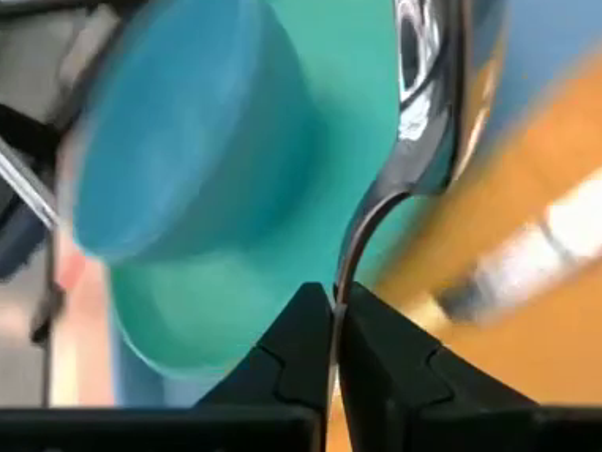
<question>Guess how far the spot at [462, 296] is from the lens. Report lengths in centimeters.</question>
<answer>Approx. 18.1cm.</answer>
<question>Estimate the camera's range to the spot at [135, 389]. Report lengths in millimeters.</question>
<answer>Approx. 297mm.</answer>
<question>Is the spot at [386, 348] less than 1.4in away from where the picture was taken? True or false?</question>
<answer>False.</answer>
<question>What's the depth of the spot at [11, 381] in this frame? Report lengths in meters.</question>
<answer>Approx. 2.522m.</answer>
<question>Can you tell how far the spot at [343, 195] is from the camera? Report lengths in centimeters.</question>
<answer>Approx. 24.2cm.</answer>
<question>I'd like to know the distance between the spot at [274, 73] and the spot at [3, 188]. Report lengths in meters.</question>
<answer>Approx. 0.563m.</answer>
